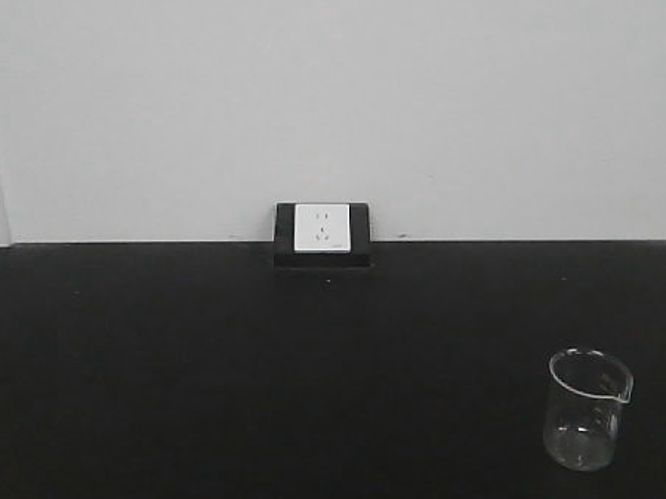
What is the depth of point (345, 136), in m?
1.094
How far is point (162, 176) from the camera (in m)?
1.100
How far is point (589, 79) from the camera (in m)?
1.067
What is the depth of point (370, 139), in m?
1.093
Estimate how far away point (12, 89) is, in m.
1.061
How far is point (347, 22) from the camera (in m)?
1.018
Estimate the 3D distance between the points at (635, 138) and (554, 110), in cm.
14.0
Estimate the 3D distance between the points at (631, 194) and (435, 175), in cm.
31.5
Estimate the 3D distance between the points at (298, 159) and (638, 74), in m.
0.518
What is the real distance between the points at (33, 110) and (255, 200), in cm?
35.0
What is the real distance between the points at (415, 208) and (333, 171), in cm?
14.2
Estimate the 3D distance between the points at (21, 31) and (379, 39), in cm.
50.4
